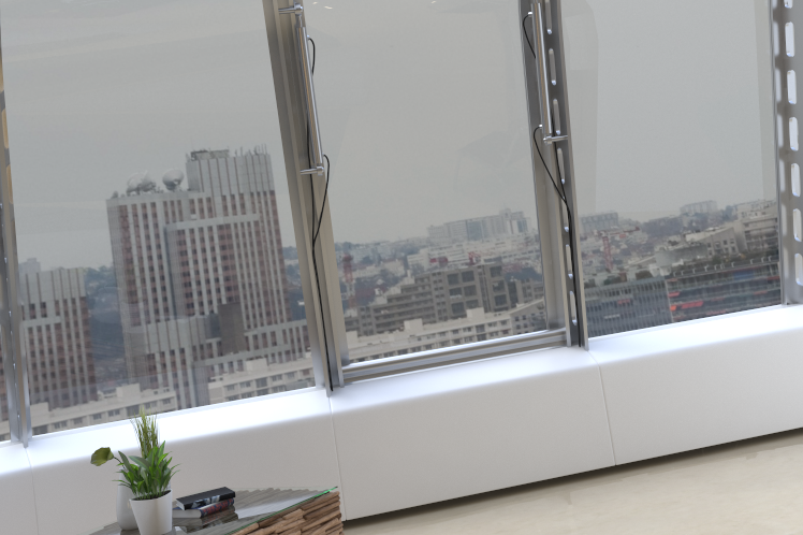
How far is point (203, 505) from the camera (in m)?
4.132
